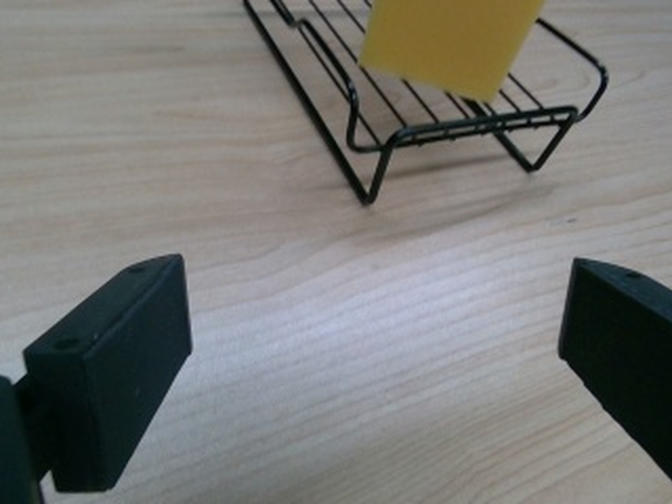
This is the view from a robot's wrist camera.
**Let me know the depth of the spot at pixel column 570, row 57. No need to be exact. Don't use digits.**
three hundred fifty-six millimetres

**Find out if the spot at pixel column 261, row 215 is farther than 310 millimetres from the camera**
no

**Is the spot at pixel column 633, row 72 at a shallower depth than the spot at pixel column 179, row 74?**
no

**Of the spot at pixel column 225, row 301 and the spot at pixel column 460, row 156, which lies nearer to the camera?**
the spot at pixel column 225, row 301

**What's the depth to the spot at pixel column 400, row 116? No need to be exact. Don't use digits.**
two hundred sixty-five millimetres

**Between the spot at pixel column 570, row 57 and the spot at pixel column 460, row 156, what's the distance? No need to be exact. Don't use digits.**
one hundred eighty-two millimetres

